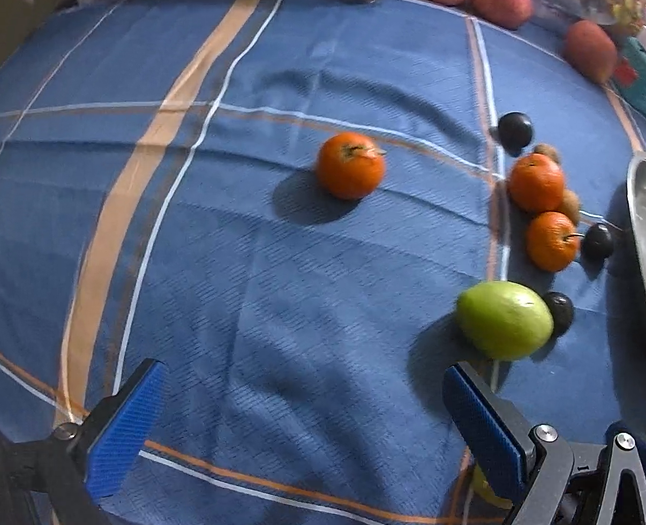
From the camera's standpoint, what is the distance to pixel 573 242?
0.523 ft

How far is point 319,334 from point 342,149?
0.092 m

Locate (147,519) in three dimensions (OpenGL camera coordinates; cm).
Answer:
(-8.7, -13.2, -11.1)

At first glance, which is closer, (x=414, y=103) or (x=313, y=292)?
(x=313, y=292)

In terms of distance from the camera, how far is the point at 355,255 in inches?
6.65

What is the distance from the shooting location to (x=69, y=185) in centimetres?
16.2

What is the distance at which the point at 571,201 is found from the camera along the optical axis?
0.575 feet

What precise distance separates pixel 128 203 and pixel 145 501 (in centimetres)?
16.4

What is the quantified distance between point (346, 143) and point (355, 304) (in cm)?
8.1

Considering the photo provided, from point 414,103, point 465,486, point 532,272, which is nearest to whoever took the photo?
point 465,486

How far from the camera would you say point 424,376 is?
15.3 centimetres

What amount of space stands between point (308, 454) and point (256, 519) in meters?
0.044

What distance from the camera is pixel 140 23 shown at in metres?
0.222

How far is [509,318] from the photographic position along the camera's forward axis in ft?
0.450

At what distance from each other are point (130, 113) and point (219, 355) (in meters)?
0.174

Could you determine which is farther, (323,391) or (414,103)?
(414,103)

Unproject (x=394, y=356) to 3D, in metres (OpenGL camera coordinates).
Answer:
(0.036, -0.046, -0.155)

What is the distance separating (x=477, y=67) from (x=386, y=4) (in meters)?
0.117

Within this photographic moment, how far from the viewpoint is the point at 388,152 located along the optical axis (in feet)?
0.630

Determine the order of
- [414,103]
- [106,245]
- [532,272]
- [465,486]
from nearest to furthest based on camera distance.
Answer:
[465,486]
[106,245]
[532,272]
[414,103]

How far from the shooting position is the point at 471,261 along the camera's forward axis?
0.176 meters

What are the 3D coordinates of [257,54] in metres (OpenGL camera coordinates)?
(-0.047, 0.157, -0.209)
